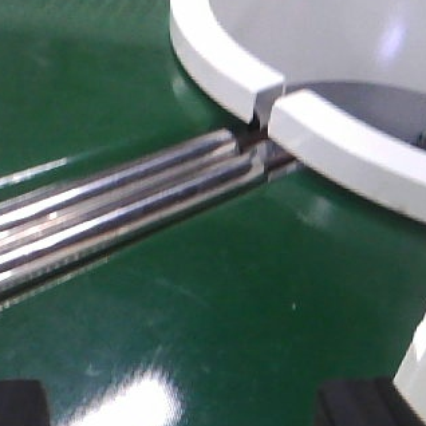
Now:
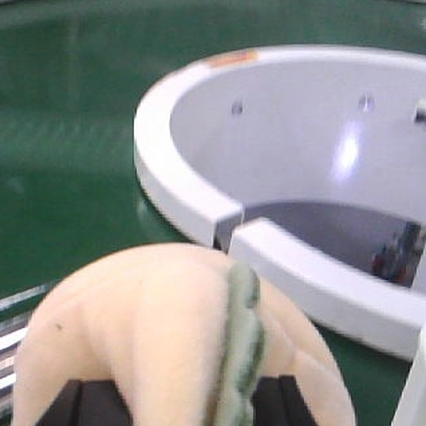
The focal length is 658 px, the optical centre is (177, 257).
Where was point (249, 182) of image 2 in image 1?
[290, 60]
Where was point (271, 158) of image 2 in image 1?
[311, 36]
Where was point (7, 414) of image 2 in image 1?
[46, 272]
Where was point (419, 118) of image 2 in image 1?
out of view
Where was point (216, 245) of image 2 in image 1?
[255, 121]
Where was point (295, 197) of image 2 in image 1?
[334, 79]
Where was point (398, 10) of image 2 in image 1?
out of view
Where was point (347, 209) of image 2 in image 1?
[388, 93]
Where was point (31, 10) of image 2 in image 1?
out of view
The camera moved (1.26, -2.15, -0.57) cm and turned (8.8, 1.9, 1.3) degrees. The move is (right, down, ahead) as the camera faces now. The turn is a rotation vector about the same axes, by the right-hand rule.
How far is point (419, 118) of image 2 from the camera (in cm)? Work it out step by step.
In image 1: out of view, so can't triangulate
Depth ≈ 94.9 cm
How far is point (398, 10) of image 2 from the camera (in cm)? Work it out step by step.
In image 1: out of view, so can't triangulate
Depth ≈ 131.2 cm
